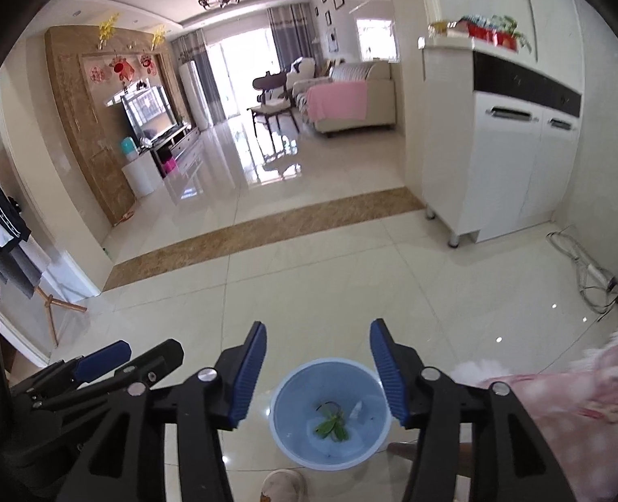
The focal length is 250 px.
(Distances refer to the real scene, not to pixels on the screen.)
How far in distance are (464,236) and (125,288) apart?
6.154 feet

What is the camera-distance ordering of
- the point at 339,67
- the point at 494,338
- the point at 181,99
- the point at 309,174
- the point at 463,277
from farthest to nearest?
the point at 181,99, the point at 339,67, the point at 309,174, the point at 463,277, the point at 494,338

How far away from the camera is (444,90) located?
2.205 feet

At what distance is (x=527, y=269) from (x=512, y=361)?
483 millimetres

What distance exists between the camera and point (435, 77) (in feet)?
2.25

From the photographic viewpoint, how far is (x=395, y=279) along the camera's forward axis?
923 mm

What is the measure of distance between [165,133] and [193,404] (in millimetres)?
4351

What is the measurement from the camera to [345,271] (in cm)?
99.6

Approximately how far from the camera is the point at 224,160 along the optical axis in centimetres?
247.2

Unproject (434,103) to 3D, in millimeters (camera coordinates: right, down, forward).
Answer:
(492, -598, 781)

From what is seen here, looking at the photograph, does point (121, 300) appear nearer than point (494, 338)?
No

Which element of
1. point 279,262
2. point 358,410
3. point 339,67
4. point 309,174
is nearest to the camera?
point 358,410

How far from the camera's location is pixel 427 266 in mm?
938

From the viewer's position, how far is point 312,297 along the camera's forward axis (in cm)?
92.8

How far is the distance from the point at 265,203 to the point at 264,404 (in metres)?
1.18

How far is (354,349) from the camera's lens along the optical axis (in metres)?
0.74

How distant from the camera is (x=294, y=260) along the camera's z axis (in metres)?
1.10

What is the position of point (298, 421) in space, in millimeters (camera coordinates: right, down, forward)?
(-30, 437, 533)

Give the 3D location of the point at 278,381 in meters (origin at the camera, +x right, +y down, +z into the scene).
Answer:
(-0.099, 0.405, 0.699)

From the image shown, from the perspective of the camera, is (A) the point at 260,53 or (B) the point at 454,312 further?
(A) the point at 260,53

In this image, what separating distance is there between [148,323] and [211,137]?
12.042ft

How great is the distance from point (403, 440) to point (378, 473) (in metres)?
0.12

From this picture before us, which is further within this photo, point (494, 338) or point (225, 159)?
point (225, 159)
